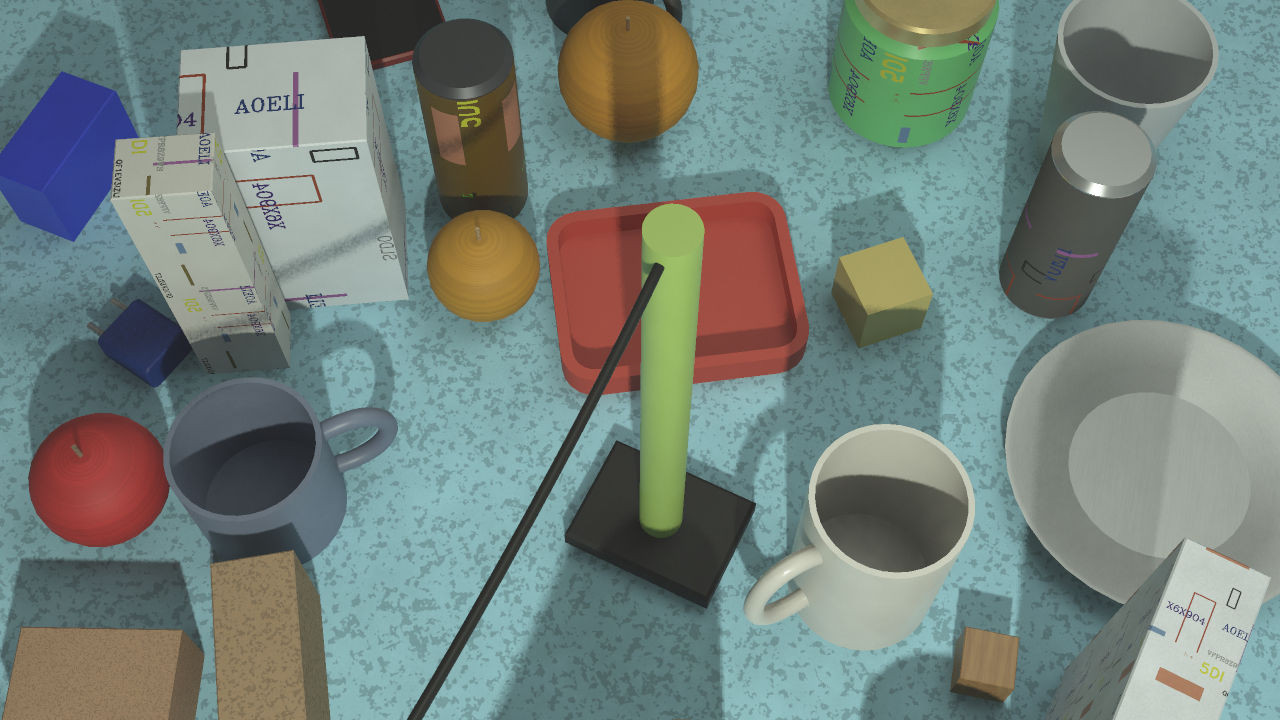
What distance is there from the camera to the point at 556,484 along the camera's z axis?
83.0cm

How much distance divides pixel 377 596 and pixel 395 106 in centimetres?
31.6

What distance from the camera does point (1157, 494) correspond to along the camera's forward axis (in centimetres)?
82.4

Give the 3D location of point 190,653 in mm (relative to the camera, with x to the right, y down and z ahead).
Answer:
(-224, 146, 760)

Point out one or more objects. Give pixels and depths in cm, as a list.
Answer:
- block (881, 292): 84.0 cm
- cup (1128, 64): 90.1 cm

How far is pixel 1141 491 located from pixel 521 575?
0.34m

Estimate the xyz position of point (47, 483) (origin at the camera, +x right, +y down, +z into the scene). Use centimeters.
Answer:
(-29.7, 6.2, 76.6)

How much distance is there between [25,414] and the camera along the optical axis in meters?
0.85

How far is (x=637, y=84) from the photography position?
34.31 inches

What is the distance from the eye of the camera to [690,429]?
845 millimetres

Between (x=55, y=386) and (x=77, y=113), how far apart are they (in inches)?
6.19

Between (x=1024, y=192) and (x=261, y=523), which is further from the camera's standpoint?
(x=1024, y=192)

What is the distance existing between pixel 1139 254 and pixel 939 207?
0.391 feet

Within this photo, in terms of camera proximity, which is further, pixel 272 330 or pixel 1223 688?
pixel 272 330

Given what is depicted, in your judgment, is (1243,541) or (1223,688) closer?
(1223,688)

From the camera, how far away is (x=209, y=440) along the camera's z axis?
0.80 metres

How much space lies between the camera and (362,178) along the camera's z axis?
77.0 centimetres

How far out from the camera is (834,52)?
0.92m
